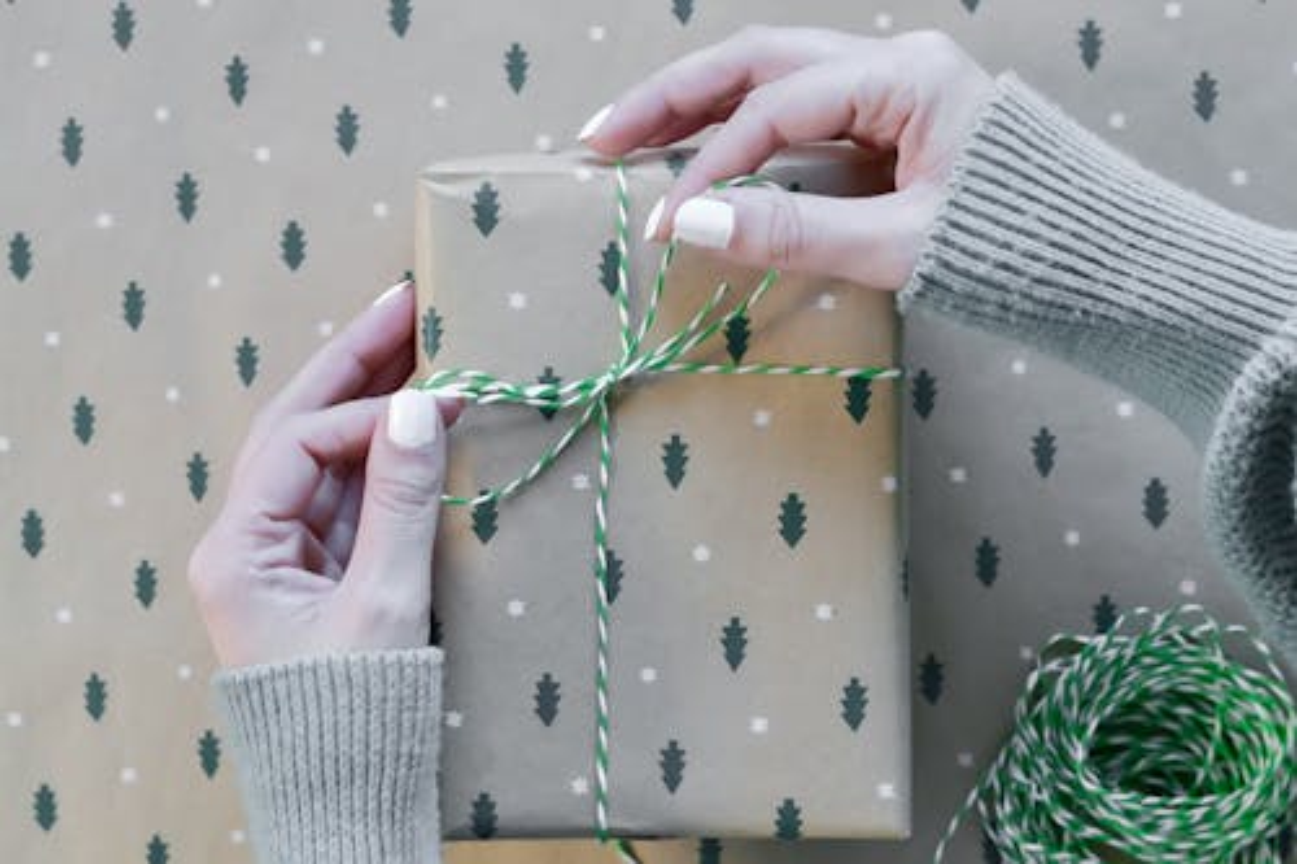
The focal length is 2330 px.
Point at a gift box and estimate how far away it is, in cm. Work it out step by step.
Location: (686, 525)
Endpoints: (587, 156), (727, 831)
Apparent span = √((727 - 587)² + (831 - 156)²) = 689 px
Real span ≈ 19.5 cm
Depth = focal length × real span / apparent span = 2330 × 19.5 / 689 = 65.9 cm
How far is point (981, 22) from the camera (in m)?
0.758
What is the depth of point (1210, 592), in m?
0.746
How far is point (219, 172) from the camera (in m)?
0.773
